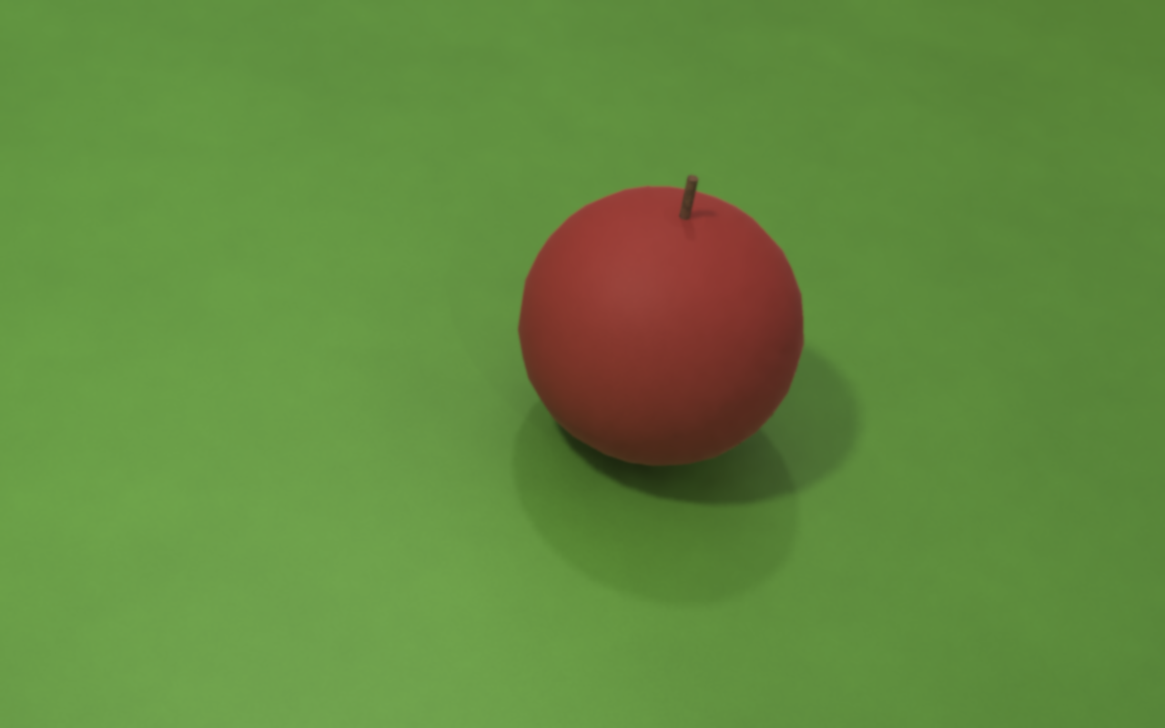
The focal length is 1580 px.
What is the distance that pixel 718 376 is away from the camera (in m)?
0.339

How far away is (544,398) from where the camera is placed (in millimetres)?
358

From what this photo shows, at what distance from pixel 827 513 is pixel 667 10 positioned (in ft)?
0.835

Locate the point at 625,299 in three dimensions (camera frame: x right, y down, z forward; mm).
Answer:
(9, -14, 337)

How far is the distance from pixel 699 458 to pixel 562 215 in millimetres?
119

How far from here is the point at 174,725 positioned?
0.981ft

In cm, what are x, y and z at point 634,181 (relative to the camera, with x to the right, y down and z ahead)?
(1.6, -5.5, 47.3)

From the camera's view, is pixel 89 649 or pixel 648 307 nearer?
pixel 89 649

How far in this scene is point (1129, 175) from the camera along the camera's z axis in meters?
0.519

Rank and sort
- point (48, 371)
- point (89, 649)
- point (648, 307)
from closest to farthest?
point (89, 649) < point (648, 307) < point (48, 371)

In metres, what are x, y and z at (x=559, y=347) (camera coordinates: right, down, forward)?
(-0.005, -0.004, 0.345)

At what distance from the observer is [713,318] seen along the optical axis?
0.337m

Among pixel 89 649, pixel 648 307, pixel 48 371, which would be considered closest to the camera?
pixel 89 649

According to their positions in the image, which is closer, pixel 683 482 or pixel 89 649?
pixel 89 649

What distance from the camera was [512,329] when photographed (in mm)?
408

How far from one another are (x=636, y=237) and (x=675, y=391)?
0.113ft

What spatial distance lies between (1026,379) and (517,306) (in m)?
0.138

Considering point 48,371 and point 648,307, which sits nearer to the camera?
point 648,307

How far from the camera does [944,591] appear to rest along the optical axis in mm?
356

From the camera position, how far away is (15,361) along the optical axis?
0.372m

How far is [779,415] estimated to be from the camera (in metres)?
0.397

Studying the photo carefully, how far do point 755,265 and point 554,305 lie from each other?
0.147 ft

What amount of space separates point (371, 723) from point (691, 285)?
11.2 cm
